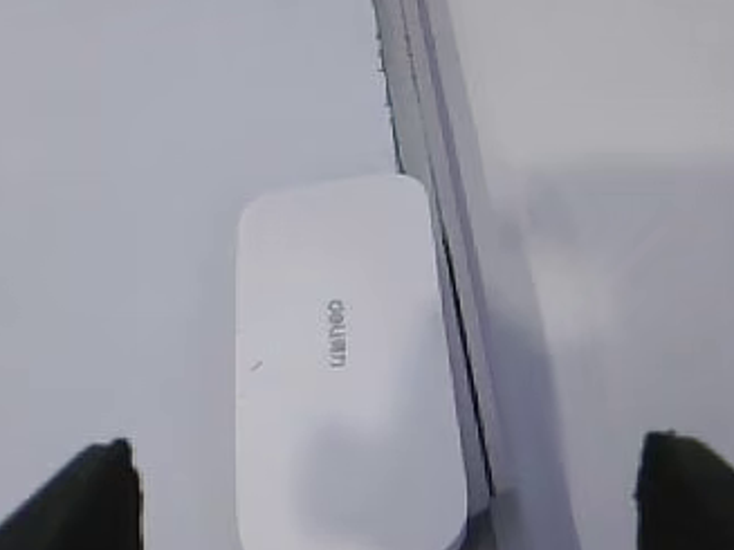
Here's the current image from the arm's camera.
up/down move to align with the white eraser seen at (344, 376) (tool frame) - Down by 2.8 in.
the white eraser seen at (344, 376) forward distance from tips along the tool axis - 6.1 in.
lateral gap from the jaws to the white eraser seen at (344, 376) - Left by 0.3 in.
